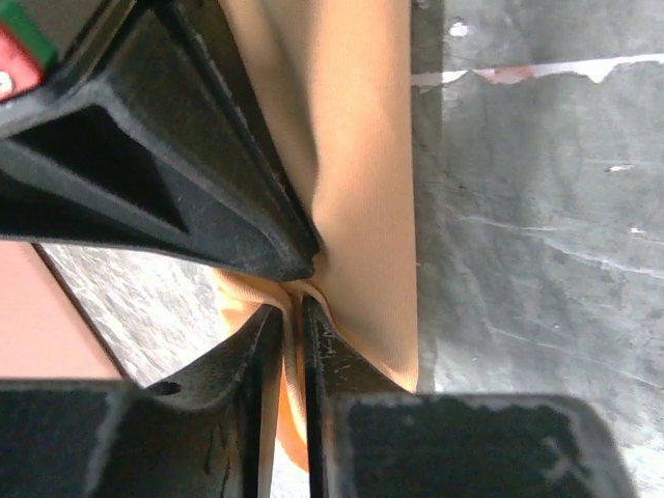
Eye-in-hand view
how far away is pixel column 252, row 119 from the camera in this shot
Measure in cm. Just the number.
10.4
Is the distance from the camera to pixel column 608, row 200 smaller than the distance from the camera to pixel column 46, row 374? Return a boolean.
true
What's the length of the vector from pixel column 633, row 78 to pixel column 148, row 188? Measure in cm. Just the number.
9.5
